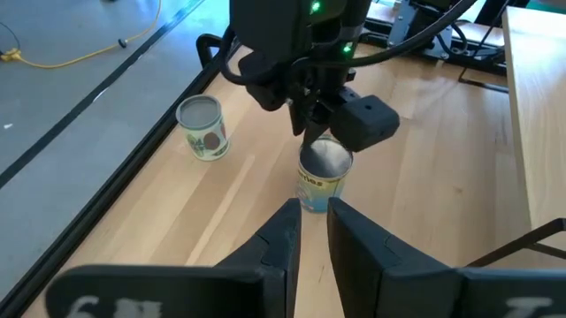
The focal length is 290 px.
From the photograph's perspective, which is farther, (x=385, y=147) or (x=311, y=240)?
(x=385, y=147)

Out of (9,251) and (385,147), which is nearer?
(385,147)

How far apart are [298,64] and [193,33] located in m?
2.294

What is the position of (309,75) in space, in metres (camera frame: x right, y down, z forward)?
(0.021, -0.079, 0.260)

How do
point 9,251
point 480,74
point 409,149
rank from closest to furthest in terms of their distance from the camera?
point 409,149 < point 480,74 < point 9,251

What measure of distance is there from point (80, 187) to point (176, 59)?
107.1cm

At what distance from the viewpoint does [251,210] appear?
0.417 metres

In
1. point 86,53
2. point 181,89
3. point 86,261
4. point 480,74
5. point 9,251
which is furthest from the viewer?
point 86,53

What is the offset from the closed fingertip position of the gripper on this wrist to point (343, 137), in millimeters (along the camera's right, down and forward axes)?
(42, -41, 147)

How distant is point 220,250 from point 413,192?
29.5 cm

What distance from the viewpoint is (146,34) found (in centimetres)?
220.5

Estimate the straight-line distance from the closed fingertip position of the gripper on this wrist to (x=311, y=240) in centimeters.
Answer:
29.7

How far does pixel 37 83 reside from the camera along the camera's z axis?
6.149ft

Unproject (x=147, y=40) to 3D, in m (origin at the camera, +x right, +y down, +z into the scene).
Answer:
(-1.050, -0.928, 2.155)

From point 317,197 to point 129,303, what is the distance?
34.5 centimetres

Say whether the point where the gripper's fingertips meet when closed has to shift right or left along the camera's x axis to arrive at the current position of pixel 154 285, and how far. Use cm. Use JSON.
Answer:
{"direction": "left", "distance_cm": 2.7}

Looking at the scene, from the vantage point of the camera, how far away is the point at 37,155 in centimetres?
154.5

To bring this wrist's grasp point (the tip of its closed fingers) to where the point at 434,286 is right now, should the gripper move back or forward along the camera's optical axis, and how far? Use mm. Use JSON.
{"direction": "back", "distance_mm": 68}

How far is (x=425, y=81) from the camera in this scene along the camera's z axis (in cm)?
57.3

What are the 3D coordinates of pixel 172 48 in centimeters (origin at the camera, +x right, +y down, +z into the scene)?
(-83.0, -84.1, 209.5)

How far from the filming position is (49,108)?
5.735ft

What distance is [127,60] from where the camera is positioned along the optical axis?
6.620 feet

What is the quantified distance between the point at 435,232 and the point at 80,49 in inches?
102.18

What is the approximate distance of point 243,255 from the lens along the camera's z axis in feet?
0.207

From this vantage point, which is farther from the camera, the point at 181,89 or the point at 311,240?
the point at 181,89

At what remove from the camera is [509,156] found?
1.542 ft
